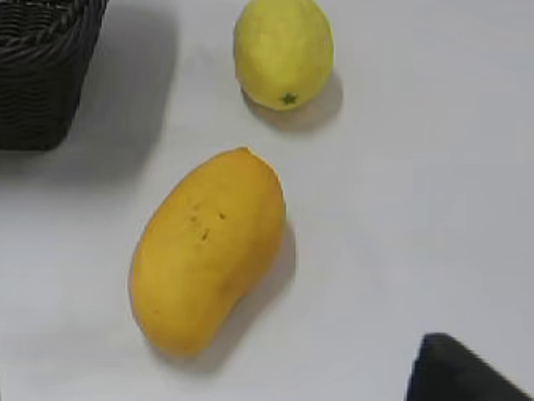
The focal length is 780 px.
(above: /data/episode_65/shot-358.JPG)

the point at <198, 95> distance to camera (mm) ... 497
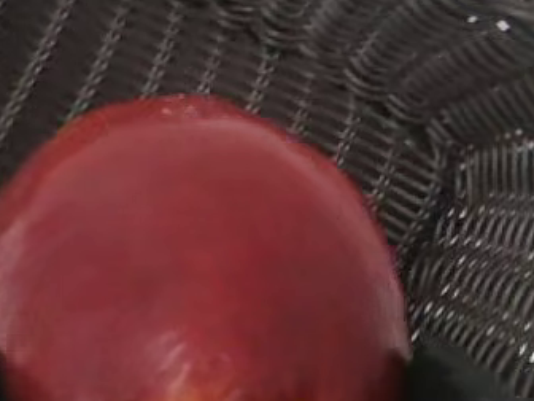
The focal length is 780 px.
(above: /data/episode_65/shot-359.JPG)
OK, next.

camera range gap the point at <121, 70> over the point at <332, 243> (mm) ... 211
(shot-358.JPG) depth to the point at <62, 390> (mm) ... 360
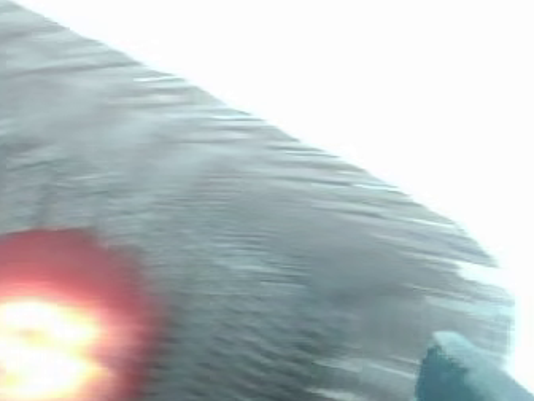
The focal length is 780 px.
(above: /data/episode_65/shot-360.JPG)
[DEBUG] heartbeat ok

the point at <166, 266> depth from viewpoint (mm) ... 233
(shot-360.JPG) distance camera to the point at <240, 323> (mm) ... 239
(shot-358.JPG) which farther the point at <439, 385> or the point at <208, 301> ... point at <208, 301>
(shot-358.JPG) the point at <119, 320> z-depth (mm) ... 386
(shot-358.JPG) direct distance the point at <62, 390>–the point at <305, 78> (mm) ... 223
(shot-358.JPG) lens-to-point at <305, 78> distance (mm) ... 459
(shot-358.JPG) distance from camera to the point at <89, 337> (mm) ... 379
